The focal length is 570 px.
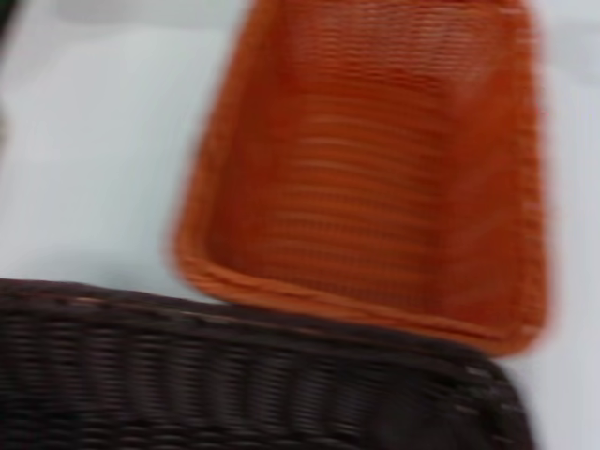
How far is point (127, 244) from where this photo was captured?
39.0 cm

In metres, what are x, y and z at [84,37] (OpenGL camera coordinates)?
(-0.183, 0.157, -0.474)

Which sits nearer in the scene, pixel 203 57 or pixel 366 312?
pixel 366 312

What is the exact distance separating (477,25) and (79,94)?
1.010 feet

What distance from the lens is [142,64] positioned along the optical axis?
1.530 ft

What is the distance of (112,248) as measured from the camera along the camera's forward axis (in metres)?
0.387

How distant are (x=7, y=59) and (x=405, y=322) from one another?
38.0 centimetres

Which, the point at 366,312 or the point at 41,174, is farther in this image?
the point at 41,174

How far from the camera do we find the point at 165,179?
0.420 meters

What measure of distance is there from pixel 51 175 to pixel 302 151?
0.596 feet

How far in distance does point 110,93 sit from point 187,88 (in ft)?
0.194

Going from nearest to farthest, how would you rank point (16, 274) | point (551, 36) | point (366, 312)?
point (366, 312), point (16, 274), point (551, 36)

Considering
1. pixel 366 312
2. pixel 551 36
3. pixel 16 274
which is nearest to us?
pixel 366 312

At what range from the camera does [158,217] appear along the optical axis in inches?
15.87

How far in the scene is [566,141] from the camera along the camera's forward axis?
461 mm

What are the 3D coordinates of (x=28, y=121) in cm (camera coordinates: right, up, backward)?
(-20.8, 7.9, -42.9)

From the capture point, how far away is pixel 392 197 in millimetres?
412

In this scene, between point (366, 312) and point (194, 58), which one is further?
point (194, 58)

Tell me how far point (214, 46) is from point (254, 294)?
29.3 centimetres

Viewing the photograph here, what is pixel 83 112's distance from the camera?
43.7 centimetres

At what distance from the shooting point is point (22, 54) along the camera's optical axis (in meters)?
0.456

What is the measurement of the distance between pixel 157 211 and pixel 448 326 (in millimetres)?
228

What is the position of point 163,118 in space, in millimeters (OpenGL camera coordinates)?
(-111, 84, -444)
